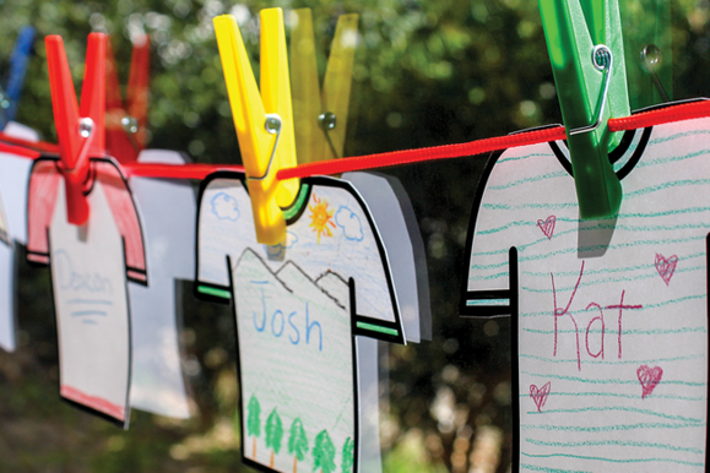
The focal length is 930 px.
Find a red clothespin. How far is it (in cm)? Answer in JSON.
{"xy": [79, 121], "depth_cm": 34.9}
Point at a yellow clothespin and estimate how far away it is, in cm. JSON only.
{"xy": [261, 119], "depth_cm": 29.3}
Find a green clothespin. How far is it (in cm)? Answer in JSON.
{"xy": [583, 52], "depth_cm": 22.7}
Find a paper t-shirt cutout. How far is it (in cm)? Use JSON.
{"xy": [624, 326], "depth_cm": 23.3}
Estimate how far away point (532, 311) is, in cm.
25.0
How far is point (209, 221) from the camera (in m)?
0.33
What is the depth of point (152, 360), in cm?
36.9
